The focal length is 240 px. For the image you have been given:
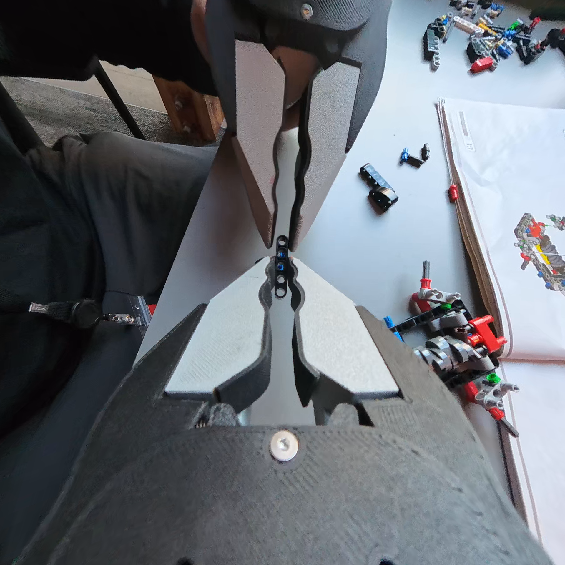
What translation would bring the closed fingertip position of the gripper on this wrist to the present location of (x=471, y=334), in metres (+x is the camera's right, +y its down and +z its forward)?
(0.136, 0.051, 0.017)

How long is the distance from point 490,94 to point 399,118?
11.8 centimetres

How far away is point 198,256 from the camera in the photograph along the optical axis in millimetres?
191

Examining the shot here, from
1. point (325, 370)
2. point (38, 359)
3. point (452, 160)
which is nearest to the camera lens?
point (325, 370)

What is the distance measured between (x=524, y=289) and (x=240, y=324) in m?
0.231

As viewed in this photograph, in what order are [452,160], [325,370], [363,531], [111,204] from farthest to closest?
1. [111,204]
2. [452,160]
3. [325,370]
4. [363,531]

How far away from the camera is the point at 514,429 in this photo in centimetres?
15.7

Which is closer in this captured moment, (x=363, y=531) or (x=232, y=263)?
(x=363, y=531)

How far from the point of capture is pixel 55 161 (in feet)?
1.028

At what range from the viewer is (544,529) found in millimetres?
153

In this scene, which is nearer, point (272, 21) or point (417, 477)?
point (417, 477)

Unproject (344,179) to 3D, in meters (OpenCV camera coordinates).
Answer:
(0.058, -0.096, 0.221)

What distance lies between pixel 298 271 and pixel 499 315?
16.7cm

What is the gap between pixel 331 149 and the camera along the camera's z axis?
133 millimetres

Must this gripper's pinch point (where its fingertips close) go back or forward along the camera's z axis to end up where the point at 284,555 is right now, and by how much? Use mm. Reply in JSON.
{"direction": "back", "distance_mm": 116}

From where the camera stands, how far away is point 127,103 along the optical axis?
3.520ft

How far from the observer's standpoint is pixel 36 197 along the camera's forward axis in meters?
0.220

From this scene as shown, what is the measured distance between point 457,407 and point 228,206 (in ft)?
0.646

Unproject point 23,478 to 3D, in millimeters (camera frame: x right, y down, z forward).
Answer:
(-246, 187, 225)

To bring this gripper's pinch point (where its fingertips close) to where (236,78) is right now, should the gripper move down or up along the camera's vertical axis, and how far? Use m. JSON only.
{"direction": "up", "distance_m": 0.087}

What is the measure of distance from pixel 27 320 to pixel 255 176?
0.227 m

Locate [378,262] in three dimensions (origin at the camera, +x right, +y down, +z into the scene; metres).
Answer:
(0.081, -0.017, 0.201)

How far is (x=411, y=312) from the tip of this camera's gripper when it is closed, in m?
0.117

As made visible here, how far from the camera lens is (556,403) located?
17.4cm

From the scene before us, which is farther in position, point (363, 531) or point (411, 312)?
point (411, 312)

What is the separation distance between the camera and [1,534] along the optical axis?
0.712ft

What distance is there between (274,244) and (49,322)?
0.703ft
